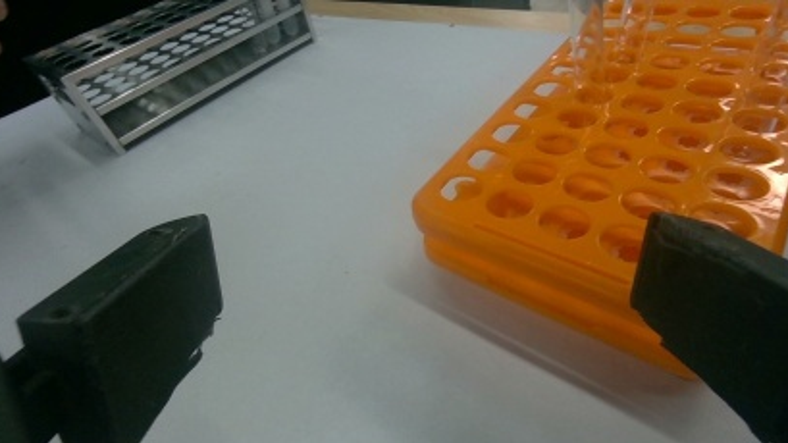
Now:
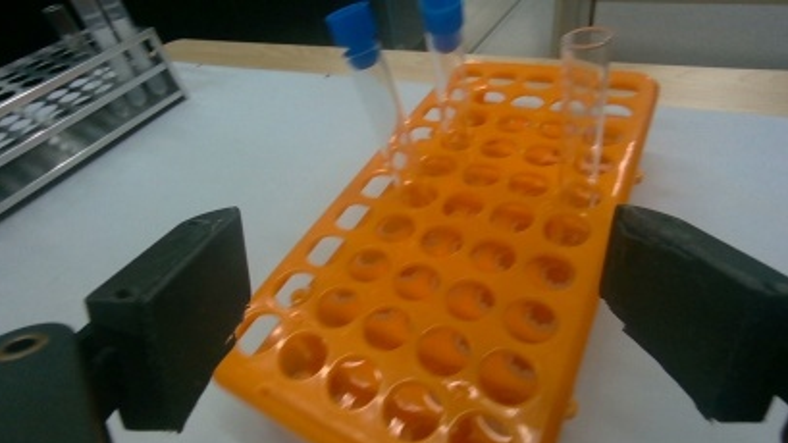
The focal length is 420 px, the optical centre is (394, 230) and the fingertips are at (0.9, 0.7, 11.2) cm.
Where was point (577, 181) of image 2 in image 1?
[764, 86]
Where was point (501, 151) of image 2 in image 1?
[672, 65]
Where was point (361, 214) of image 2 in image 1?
[532, 112]
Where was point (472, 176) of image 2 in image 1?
[647, 82]
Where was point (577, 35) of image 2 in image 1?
out of view
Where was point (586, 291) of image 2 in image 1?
out of view
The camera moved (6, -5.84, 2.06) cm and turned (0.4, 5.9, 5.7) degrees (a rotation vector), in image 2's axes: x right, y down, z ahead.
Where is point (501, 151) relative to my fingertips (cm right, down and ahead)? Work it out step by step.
Same point in image 1: (672, 65)
Lens distortion: small
With the camera's turn undone = (672, 65) rotated by (-0.4, -5.9, -5.7) degrees = (597, 55)
Parallax in x = 597 - 501 = 96 px
Pixels from centre = 597 - 394 = 203 px
Depth = (focal length * move right - pixels from centre * move ahead) / parallax = (420 * 6 - 203 * 2.06) / 96 = (2520 - 418.18) / 96 = 2101.82 / 96 = 21.9 cm
Right of the camera = (x - centre x) * depth / focal length = (501 - 394) * 21.9 / 420 = 5.6 cm
Down from the camera = (y - centre y) * depth / focal length = (151 - 230) * 21.9 / 420 = -4.1 cm
From the fingertips = (right, down, depth) - fingertips = (5.6, -4.1, 21.9) - (0.9, 0.7, 11.2) = (4.7, -4.8, 10.7) cm
Between the fingers? no
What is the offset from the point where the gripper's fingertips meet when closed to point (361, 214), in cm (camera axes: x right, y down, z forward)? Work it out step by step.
Same point in image 1: (532, 112)
Lens distortion: small
With the camera's turn undone = (532, 112) rotated by (-0.4, -5.9, -5.7) degrees = (474, 108)
Parallax in x = 474 - 361 = 113 px
Pixels from centre = 474 - 394 = 80 px
Depth = (focal length * move right - pixels from centre * move ahead) / parallax = (420 * 6 - 80 * 2.06) / 113 = (2520 - 164.8) / 113 = 2355.2 / 113 = 20.8 cm
Right of the camera = (x - centre x) * depth / focal length = (361 - 394) * 20.8 / 420 = -1.6 cm
Down from the camera = (y - centre y) * depth / focal length = (214 - 230) * 20.8 / 420 = -0.8 cm
From the fingertips = (right, down, depth) - fingertips = (-1.6, -0.8, 20.8) - (0.9, 0.7, 11.2) = (-2.5, -1.5, 9.6) cm
Between the fingers? no
